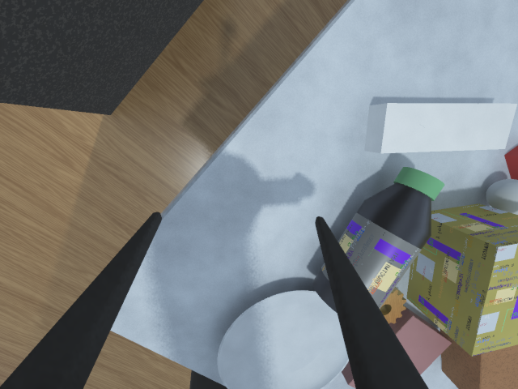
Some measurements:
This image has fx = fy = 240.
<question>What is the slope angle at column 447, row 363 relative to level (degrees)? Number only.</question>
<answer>90</answer>
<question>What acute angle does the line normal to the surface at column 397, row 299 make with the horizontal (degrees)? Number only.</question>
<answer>88</answer>
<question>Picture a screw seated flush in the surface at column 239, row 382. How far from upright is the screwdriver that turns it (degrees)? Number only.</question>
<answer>29</answer>
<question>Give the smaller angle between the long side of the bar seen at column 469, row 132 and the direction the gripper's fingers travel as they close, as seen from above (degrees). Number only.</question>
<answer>3</answer>
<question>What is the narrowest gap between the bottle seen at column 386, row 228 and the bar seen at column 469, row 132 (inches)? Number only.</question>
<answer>0.4</answer>
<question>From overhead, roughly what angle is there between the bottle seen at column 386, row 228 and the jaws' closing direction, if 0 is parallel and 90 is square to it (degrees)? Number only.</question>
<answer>63</answer>
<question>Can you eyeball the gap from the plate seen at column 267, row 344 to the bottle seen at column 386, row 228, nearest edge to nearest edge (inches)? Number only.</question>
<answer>0.2</answer>
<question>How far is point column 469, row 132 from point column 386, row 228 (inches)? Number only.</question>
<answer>4.1</answer>
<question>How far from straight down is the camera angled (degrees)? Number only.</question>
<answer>19</answer>
